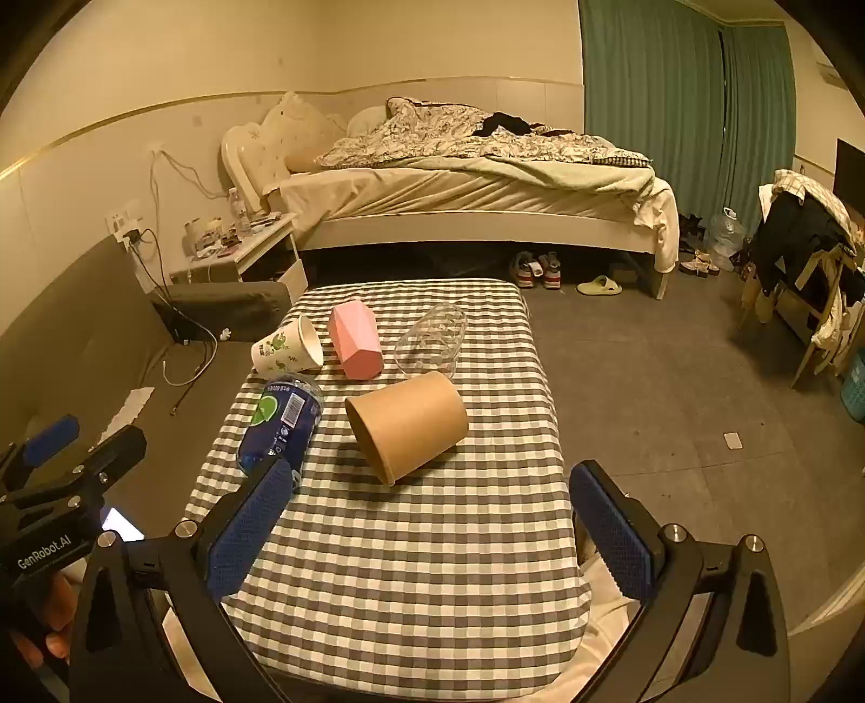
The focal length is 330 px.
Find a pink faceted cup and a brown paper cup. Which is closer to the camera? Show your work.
Pink faceted cup: pixel (353, 341), depth ≈ 38.6 cm
Brown paper cup: pixel (410, 423), depth ≈ 26.9 cm
Comparison: 26.9 < 38.6
Answer: brown paper cup
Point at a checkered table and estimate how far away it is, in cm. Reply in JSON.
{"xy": [406, 568], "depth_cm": 23.9}
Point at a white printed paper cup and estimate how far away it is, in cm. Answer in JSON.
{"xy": [287, 347], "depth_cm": 38.3}
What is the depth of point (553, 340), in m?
1.25
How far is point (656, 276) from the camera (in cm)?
138.3
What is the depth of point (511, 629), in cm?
19.2
